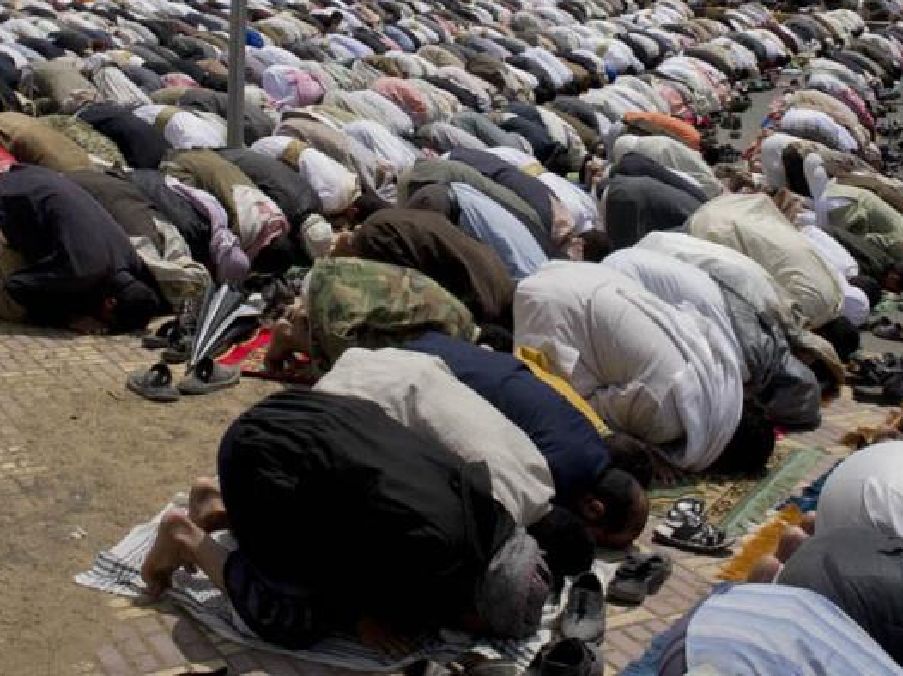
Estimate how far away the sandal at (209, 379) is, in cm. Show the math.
Edge pixels: (177, 386), (240, 370)
Physical span ≈ 28.7 cm
Span in the image = √((240 − 177)² + (386 − 370)²) = 65 px
Focal length ≈ 1560 px
Depth = focal length × physical span ÷ span in the image = 1560 × 28.7 ÷ 65 = 688.8 cm
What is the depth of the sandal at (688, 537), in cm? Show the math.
Edge pixels: (652, 533), (734, 542)
Physical span ≈ 29.9 cm
Span in the image = √((734 − 652)² + (542 − 533)²) = 82 px
Depth = focal length × physical span ÷ span in the image = 1560 × 29.9 ÷ 82 = 568.8 cm
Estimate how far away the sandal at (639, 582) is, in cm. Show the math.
Edge pixels: (660, 553), (615, 604)
Physical span ≈ 22.8 cm
Span in the image = √((660 − 615)² + (604 − 553)²) = 68 px
Depth = focal length × physical span ÷ span in the image = 1560 × 22.8 ÷ 68 = 523.1 cm
